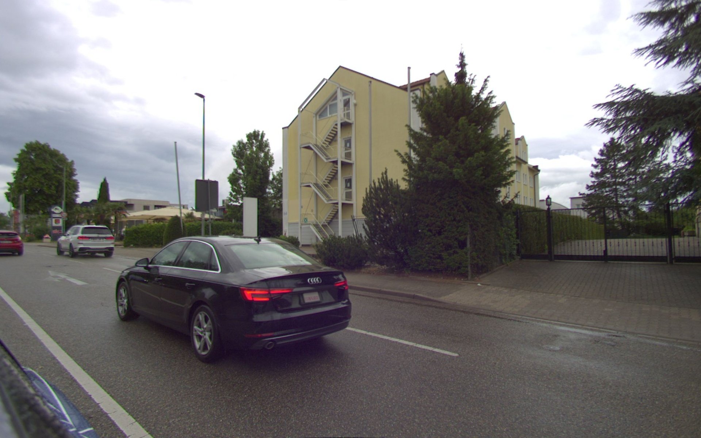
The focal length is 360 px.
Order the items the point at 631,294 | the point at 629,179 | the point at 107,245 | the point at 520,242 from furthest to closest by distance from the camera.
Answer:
1. the point at 629,179
2. the point at 107,245
3. the point at 520,242
4. the point at 631,294

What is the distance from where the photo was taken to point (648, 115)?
10779mm

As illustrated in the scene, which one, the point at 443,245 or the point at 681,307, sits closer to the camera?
the point at 681,307

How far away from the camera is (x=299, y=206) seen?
33.0 meters

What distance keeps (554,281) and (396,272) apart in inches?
168

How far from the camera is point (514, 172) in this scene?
10.5 meters

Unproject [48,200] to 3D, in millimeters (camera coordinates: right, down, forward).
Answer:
(-55493, -3124, 68082)

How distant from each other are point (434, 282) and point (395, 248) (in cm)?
173

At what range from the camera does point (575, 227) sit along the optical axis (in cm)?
2573

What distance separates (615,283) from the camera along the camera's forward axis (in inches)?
369

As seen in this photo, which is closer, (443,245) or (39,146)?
(443,245)

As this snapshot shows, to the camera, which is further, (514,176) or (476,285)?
(514,176)

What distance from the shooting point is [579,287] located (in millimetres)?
9106

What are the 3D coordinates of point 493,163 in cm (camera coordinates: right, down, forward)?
(415, -149, 1020)

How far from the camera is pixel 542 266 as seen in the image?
12365 millimetres

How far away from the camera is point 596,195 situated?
5417cm

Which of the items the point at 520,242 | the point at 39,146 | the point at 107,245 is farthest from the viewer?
the point at 39,146

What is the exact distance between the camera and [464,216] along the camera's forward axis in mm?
10108

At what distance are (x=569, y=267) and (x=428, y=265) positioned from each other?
5.00 metres

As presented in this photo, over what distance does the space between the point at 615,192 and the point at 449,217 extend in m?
51.2

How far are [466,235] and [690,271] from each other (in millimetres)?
6140

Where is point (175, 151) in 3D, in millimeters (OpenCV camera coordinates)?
(-10989, -4187, 23557)

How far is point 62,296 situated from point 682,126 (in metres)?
15.9
